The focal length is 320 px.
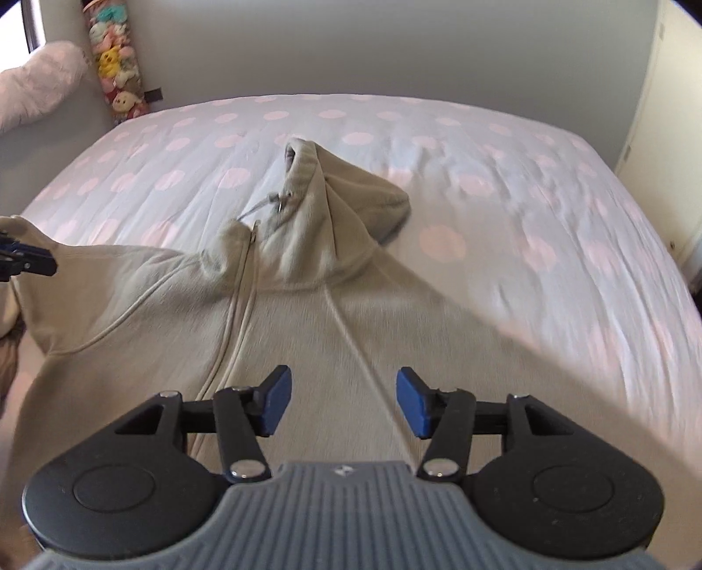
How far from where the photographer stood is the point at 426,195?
52.8 centimetres

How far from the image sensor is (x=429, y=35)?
1.224m

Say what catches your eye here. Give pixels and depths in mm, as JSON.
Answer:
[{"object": "zipper", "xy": [239, 316], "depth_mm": 345}, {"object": "hood", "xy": [346, 197], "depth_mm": 414}, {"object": "bed", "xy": [526, 197], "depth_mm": 537}]

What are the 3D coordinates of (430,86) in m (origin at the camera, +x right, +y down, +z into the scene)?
(0.445, -1.096, 1.442)

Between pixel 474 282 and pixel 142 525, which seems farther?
pixel 474 282

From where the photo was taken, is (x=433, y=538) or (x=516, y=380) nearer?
(x=433, y=538)

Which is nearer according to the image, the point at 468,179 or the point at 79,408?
the point at 79,408

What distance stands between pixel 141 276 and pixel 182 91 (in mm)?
1850

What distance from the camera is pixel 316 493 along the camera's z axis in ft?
0.173

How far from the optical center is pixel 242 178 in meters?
0.580

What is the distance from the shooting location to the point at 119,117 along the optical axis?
1.489 metres

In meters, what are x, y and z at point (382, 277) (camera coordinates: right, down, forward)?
(0.043, -0.021, 0.389)

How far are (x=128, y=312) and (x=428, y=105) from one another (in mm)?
916

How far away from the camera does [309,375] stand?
319 mm

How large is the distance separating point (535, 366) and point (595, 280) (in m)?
0.216

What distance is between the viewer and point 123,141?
0.808 metres

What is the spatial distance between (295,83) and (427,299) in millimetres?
1658

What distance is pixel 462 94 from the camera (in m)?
1.443
